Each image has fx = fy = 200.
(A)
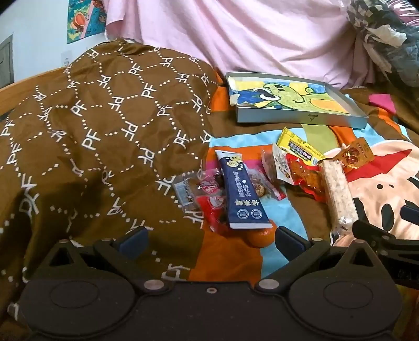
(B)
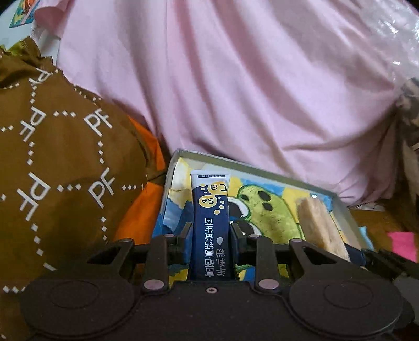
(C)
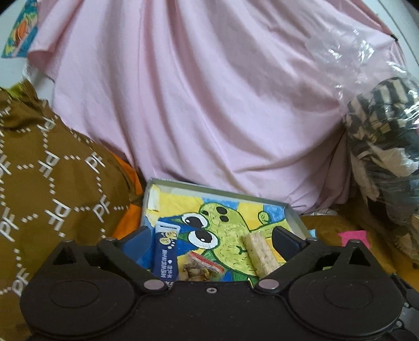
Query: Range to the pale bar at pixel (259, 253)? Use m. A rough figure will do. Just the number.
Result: 0.31
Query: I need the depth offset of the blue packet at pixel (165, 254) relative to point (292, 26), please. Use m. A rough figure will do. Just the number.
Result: -0.11
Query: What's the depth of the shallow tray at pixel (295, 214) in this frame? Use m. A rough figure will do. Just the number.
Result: 0.46
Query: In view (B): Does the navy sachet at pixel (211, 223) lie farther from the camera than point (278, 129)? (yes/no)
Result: No.
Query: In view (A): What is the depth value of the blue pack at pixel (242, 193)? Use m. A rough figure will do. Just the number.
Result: 0.23
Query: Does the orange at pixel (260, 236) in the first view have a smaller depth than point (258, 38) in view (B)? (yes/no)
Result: Yes.
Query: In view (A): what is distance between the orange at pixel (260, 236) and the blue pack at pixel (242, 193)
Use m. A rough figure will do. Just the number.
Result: 0.06
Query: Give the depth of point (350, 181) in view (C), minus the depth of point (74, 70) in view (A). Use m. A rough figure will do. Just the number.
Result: 0.23
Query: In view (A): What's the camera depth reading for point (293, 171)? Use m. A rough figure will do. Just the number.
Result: 0.28
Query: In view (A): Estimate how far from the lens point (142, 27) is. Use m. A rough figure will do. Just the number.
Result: 0.43
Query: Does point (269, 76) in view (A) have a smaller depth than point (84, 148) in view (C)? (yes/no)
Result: No.
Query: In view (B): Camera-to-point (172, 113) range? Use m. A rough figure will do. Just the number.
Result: 0.28
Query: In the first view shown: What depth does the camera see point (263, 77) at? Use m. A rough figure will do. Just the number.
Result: 0.54
